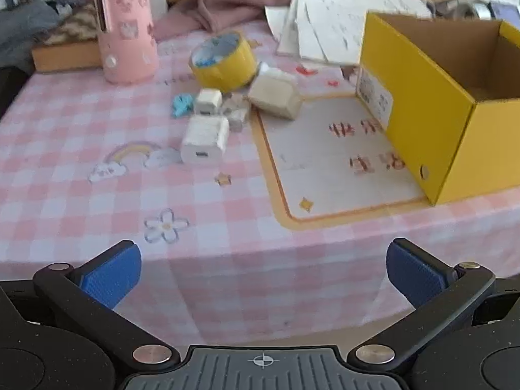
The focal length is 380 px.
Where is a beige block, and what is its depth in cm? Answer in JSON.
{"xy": [275, 94], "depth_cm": 42.9}
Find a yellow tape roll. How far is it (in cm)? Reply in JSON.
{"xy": [223, 62], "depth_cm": 45.4}
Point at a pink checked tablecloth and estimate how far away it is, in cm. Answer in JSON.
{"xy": [70, 187], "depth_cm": 35.9}
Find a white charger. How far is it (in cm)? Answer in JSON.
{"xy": [205, 140], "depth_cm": 38.2}
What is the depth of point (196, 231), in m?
0.322
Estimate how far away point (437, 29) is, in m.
0.464
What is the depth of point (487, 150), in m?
0.314
